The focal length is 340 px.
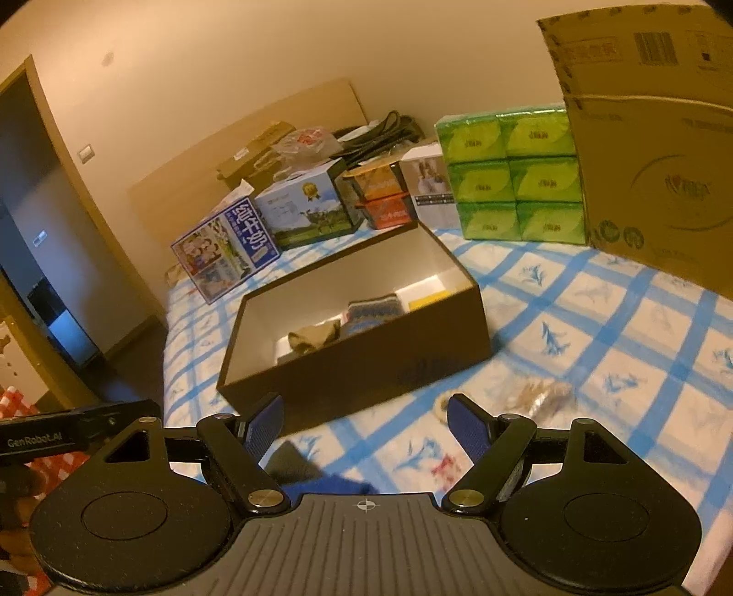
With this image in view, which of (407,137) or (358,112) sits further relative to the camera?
(358,112)

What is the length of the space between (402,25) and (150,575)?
63.57 inches

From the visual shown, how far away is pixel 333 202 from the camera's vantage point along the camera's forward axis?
0.904 metres

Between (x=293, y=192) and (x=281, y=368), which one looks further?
(x=293, y=192)

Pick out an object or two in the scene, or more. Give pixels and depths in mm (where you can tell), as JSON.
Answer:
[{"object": "olive sock", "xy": [314, 337]}, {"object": "large cardboard box", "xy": [655, 151]}, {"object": "grey sock", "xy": [289, 463], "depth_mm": 346}, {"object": "yellow sponge", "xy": [426, 300]}, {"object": "brown open box", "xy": [367, 367], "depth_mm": 399}, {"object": "striped grey-blue sock", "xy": [371, 312], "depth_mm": 549}]

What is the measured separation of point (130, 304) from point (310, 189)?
247.1 centimetres

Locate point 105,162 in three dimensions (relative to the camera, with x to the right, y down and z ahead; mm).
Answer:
(-1324, -788, 1235)

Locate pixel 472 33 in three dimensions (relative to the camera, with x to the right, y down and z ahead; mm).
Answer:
(371, -983, 844)

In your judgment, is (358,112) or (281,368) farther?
(358,112)

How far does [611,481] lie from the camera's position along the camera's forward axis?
53 mm

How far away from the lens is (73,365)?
229.4 centimetres

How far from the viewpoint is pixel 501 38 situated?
2.544ft

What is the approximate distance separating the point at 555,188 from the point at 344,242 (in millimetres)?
568

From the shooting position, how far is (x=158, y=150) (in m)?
1.355

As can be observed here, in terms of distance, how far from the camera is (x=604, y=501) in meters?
0.048

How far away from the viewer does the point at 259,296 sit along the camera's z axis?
591 millimetres

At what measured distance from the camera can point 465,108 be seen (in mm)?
1147

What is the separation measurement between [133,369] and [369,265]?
2.491 meters
